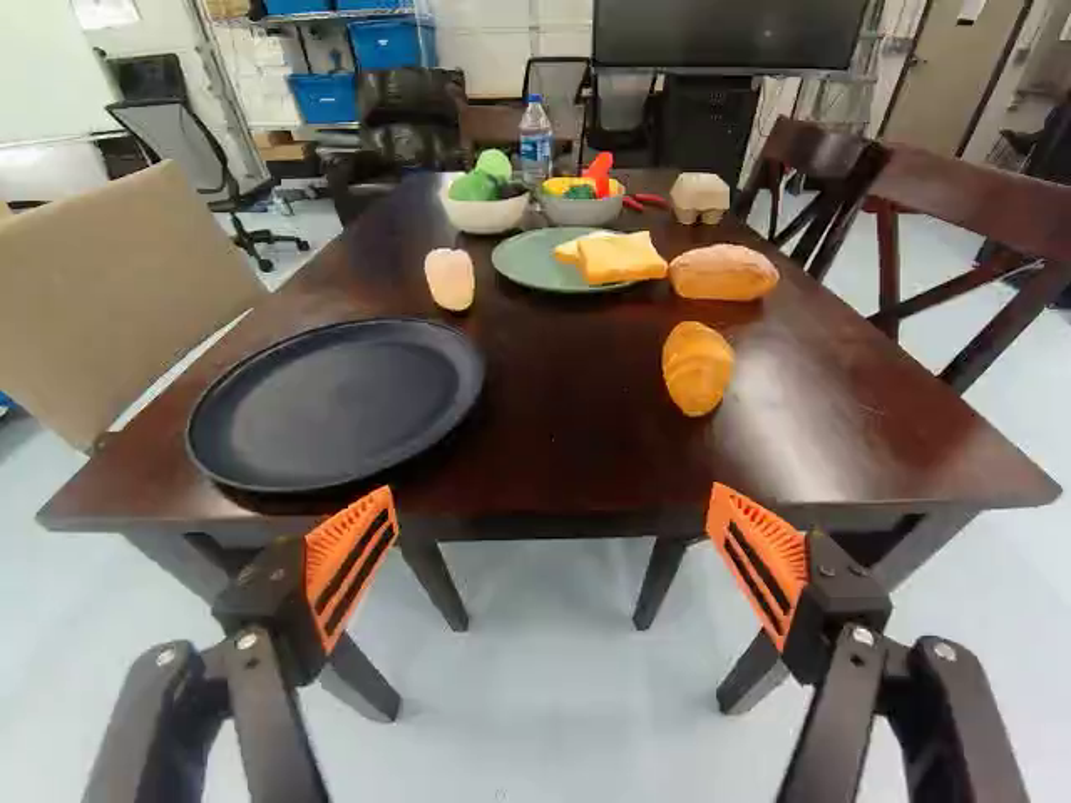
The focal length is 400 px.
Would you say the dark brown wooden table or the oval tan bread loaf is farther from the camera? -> The oval tan bread loaf.
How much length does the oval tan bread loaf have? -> ~0.135 metres.
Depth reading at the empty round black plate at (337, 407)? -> ~0.364 metres.
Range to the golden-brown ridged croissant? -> ~0.352 metres.
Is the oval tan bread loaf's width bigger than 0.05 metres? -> Yes.
